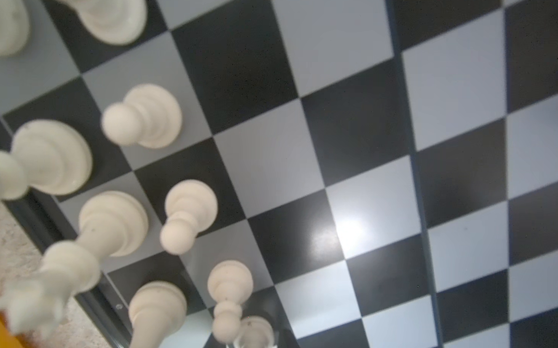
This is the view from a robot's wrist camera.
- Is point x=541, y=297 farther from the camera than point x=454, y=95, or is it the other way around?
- point x=541, y=297
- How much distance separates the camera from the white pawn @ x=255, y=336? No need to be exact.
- around 9cm
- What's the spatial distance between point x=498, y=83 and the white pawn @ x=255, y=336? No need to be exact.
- around 11cm
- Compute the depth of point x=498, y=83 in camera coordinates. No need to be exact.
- around 8cm
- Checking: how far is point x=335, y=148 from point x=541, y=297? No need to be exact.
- around 11cm
